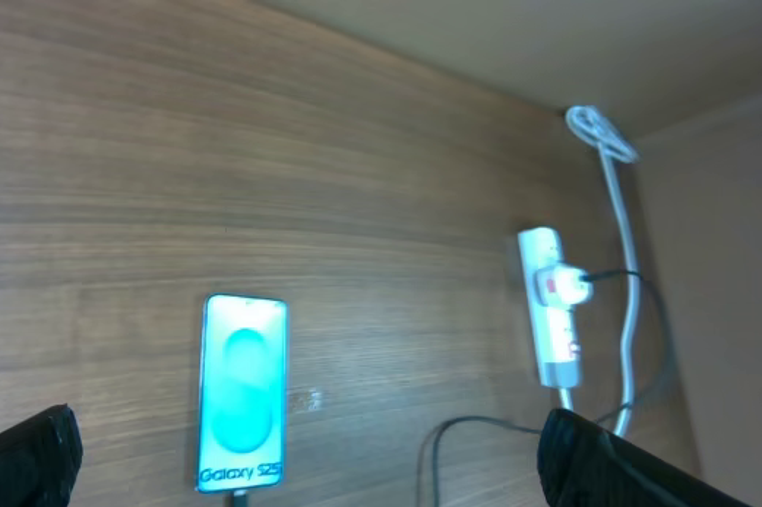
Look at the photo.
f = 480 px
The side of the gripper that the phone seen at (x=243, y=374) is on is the left.
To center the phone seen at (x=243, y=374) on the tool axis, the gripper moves 5.7 centimeters left and 16.8 centimeters down.
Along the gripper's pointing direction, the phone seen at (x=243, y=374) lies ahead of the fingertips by 22.4 centimeters.
